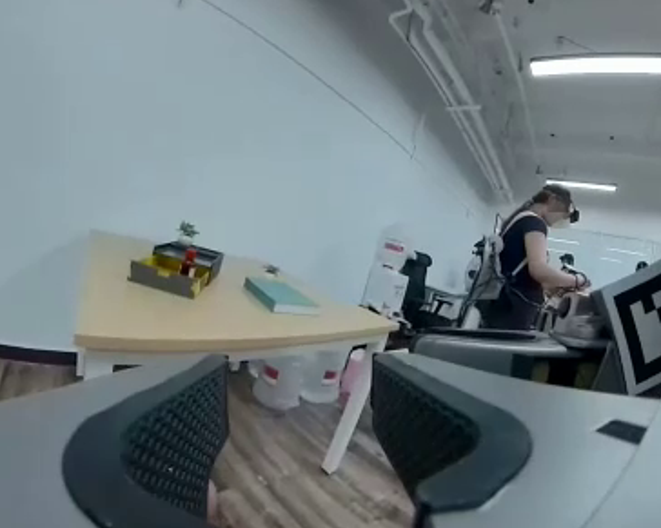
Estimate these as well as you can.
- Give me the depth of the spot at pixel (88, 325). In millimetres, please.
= 371
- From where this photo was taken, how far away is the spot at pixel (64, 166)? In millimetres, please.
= 866
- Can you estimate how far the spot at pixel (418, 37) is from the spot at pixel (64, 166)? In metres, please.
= 2.713
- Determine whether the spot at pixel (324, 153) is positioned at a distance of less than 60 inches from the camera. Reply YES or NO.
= NO
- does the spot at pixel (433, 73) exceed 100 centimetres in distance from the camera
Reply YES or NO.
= YES
